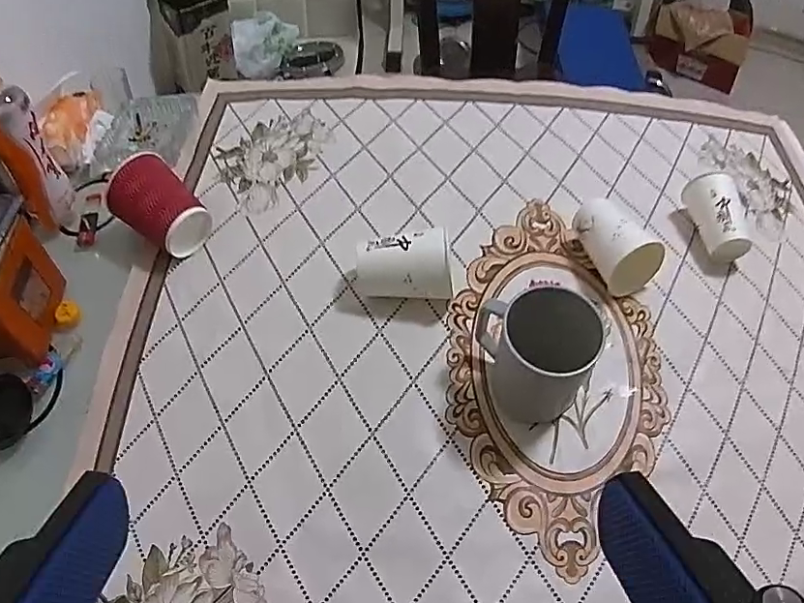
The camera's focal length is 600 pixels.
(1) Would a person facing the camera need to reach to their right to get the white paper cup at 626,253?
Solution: no
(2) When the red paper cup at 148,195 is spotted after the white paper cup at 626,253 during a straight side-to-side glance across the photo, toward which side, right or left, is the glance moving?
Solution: left
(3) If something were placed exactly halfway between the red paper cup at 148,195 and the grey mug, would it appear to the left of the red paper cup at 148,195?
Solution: no
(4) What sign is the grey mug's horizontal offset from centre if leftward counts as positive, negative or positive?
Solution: negative
